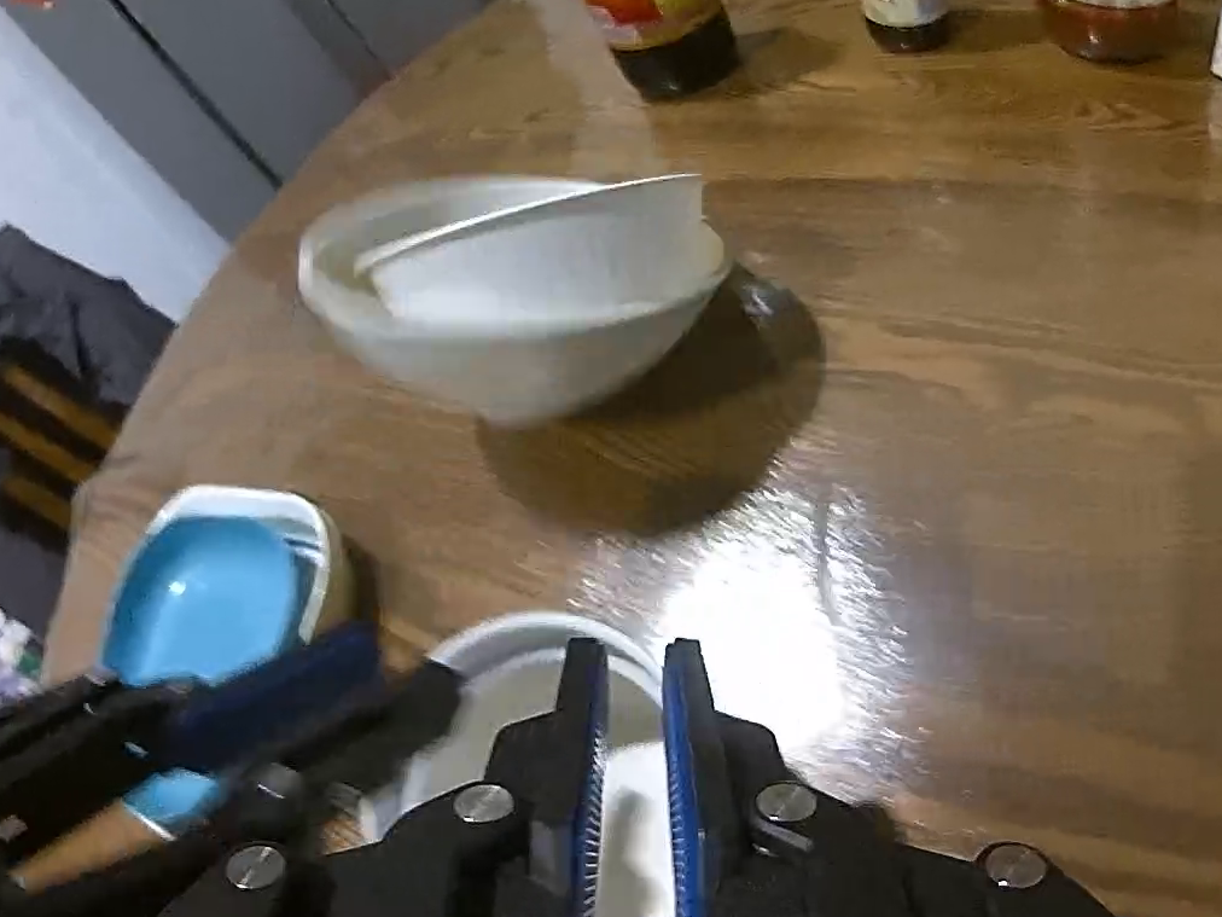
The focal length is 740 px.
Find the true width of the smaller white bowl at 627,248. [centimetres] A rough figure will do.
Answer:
I'd put it at 3 cm.
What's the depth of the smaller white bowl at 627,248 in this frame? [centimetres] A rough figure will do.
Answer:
About 19 cm from the camera.
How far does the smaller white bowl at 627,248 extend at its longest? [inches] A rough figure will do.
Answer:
Approximately 4 in.
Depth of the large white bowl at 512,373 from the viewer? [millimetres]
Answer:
That's 199 mm.
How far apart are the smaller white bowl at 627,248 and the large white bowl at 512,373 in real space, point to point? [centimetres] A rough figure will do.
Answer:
That's roughly 5 cm.
